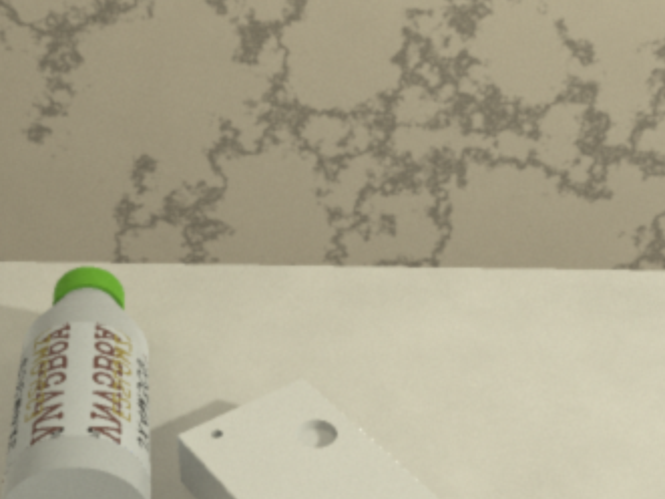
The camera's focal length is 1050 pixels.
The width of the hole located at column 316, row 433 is 15 mm.
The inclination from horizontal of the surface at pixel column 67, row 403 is 2°.
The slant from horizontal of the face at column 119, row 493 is 90°.
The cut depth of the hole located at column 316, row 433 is 5 mm.
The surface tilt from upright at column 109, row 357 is 60°.
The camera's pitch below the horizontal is 33°.
